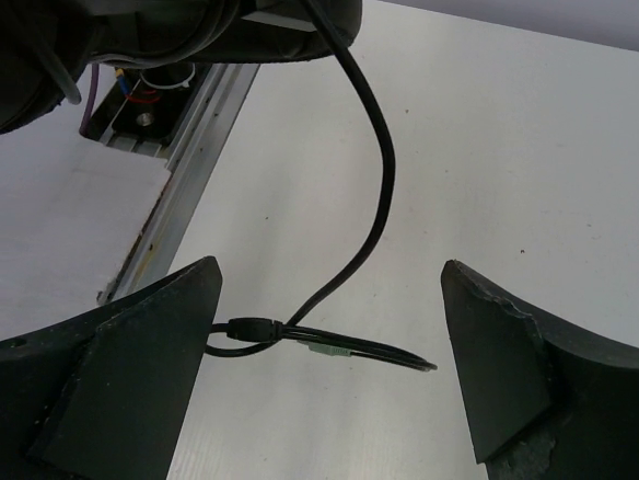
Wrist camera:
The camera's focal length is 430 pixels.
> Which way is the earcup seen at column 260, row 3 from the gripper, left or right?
left
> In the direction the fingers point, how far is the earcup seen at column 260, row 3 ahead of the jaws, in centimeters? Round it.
2
